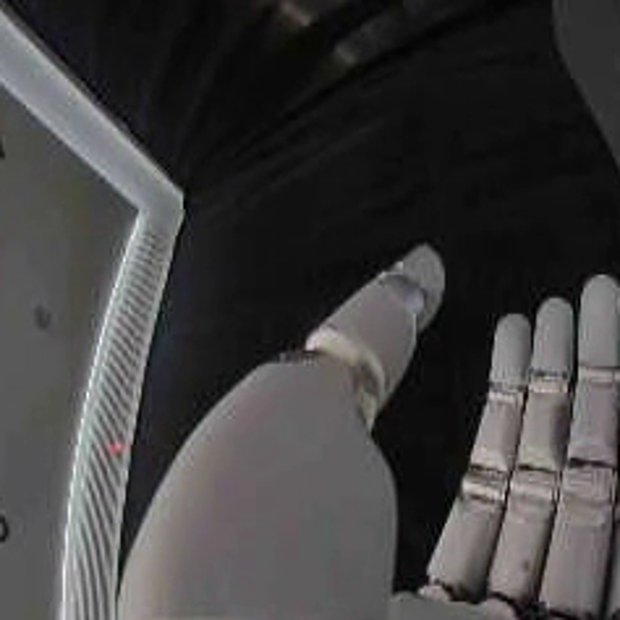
estimated 3D distance, point (160, 364) to point (262, 265) (m) ... 0.54
direct distance point (524, 56)–point (173, 126) (m) ... 1.28
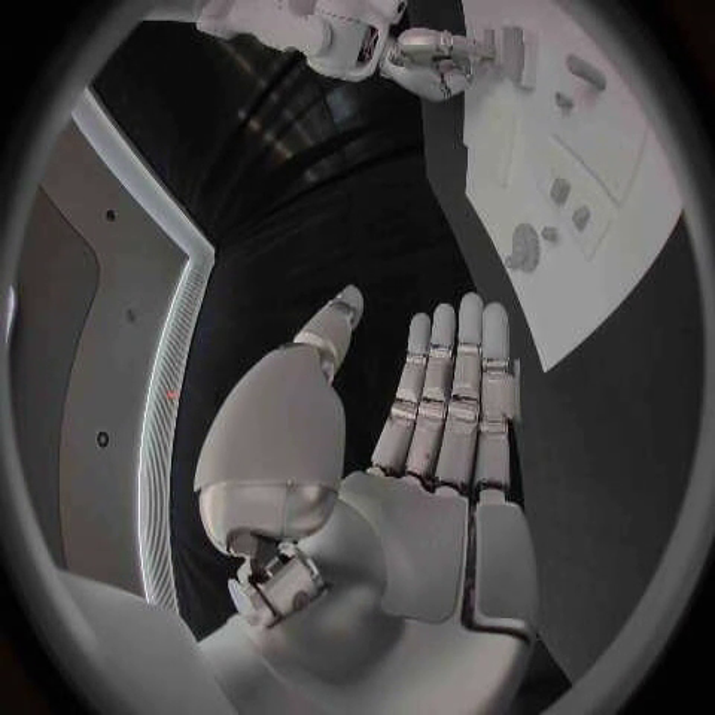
estimated 3D distance, point (216, 215) to point (307, 215) (m) ... 0.72
direct distance point (522, 246)–point (212, 377) (m) ... 1.27
